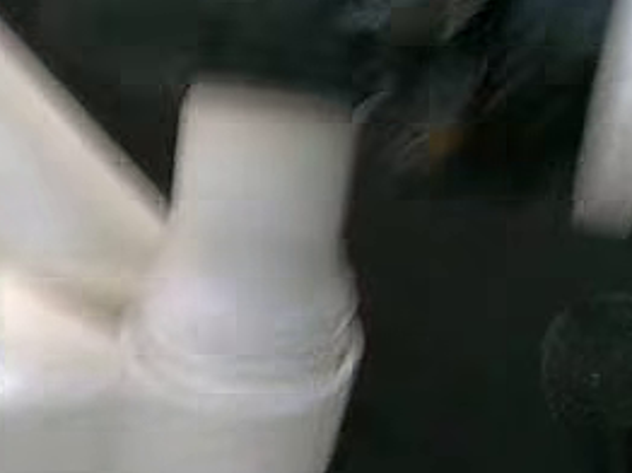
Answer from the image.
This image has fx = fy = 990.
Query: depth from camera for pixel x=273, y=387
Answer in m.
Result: around 0.218 m
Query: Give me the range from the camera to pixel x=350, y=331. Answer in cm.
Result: around 23.6 cm
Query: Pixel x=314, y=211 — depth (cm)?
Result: around 20.6 cm
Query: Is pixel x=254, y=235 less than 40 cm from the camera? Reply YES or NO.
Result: YES
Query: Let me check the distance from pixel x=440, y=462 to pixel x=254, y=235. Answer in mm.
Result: around 97 mm
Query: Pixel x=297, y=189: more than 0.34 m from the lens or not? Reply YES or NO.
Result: NO
